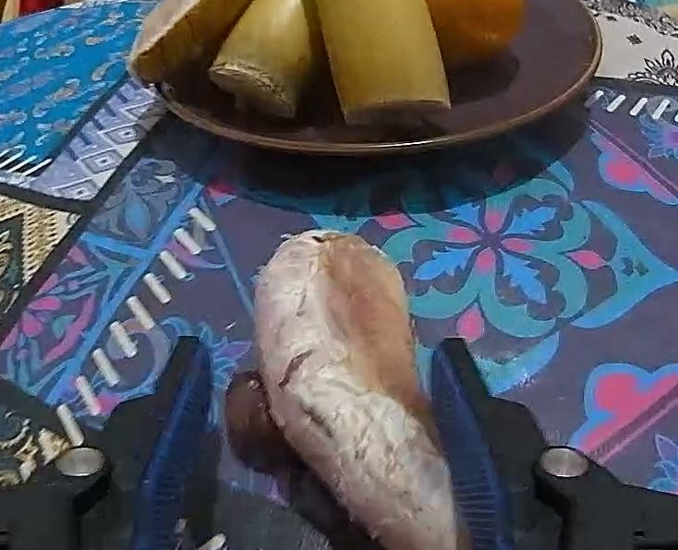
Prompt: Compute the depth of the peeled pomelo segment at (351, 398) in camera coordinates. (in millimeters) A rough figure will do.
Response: 105 mm

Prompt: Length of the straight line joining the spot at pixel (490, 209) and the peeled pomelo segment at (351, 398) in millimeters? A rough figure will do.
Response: 97 mm

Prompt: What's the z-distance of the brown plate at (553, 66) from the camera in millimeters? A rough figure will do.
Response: 204 mm

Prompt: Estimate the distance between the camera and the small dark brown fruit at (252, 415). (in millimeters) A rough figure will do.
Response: 131 mm

